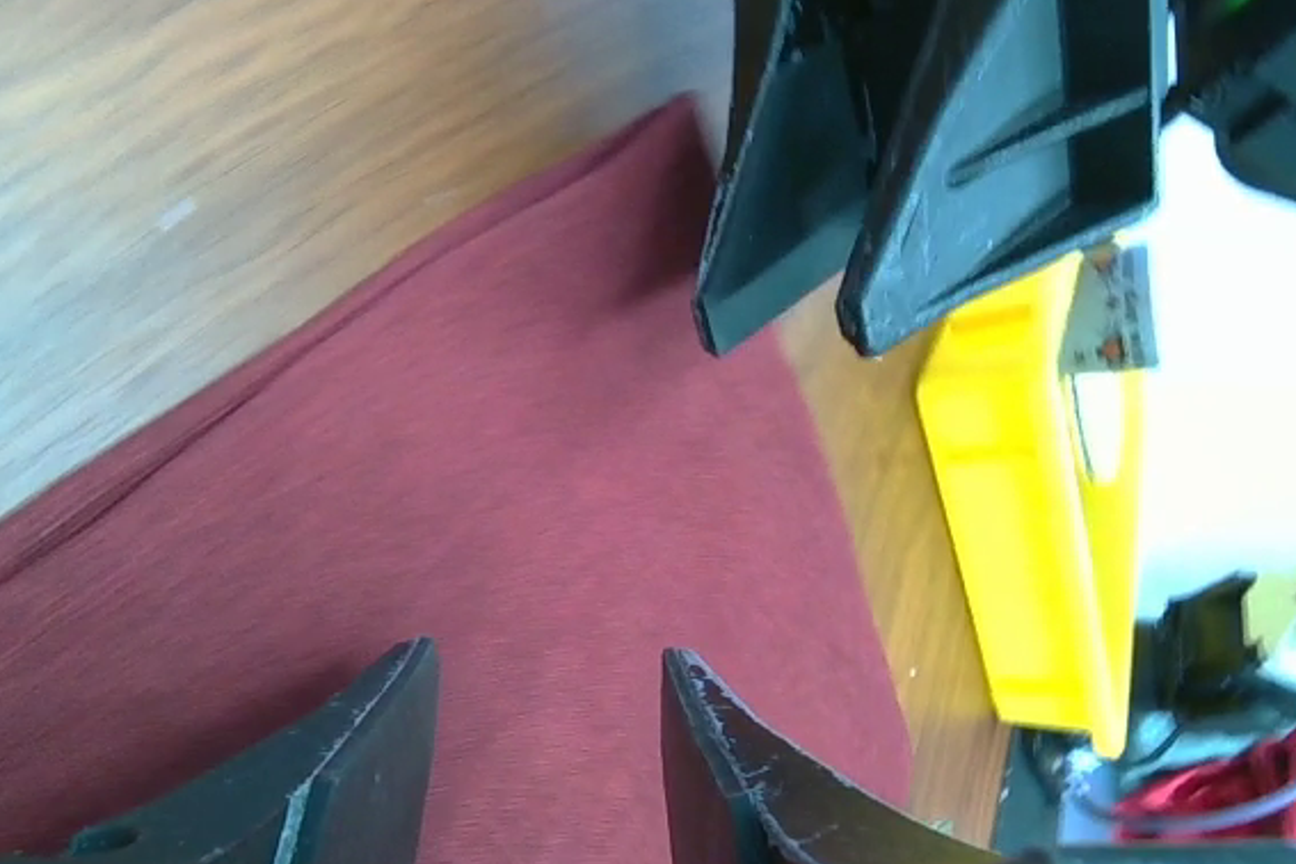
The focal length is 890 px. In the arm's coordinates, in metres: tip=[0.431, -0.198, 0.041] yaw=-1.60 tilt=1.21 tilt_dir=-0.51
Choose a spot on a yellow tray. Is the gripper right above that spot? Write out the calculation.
Yellow tray: pixel (1016, 488)
Spot straight below the gripper: (426, 661)
Gap right in the picture ~ 0.324 m
Gap up in the picture ~ 0.072 m
Picture right, in the arm's axes = (cos(yaw), sin(yaw)) = (cos(-1.60), sin(-1.60)) = (-0.029, -1.000)
Picture up, in the arm's axes = (-sin(yaw), cos(yaw)) = (1.000, -0.029)
Move = gap right * picture right + gap up * picture up = 0.324 * (-0.029, -1.000) + 0.072 * (1.000, -0.029) = (0.063, -0.326) m
Target = tip + move = (0.431, -0.198) + (0.063, -0.326) = (0.494, -0.524) m
Distance to move = sqrt(0.063**2 + (-0.326)**2) = 0.332 m
Lined up (within 0.02 m)? 0.332 >= 0.02, so no
